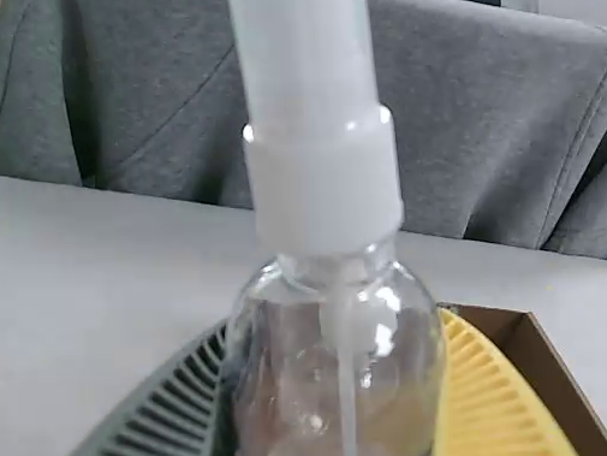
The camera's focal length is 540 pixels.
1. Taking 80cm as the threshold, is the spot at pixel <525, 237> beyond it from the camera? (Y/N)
N
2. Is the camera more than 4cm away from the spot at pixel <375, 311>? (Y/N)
Y
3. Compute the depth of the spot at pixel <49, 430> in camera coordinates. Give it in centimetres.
Estimated at 26.2cm.
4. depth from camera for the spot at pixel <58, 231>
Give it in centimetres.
About 38.9cm from the camera.
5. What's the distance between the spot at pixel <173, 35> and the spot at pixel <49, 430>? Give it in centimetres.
I'd say 27.3cm.
